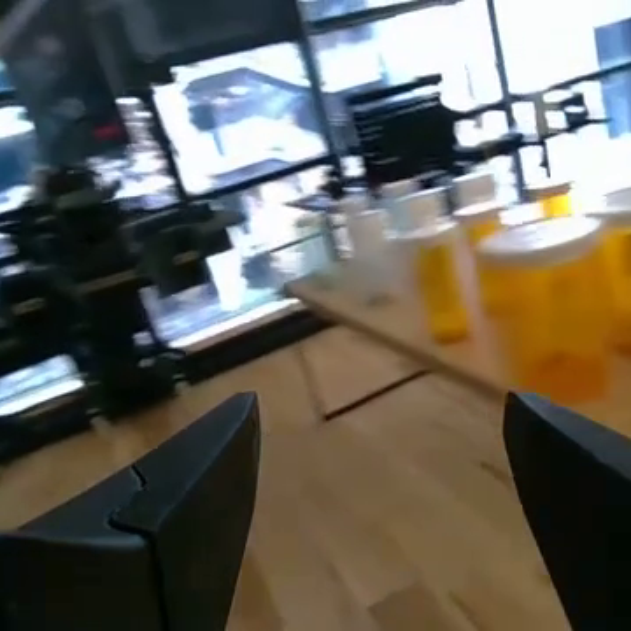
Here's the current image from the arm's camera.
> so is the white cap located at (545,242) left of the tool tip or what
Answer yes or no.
no
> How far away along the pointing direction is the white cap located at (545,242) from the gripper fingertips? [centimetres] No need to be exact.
10
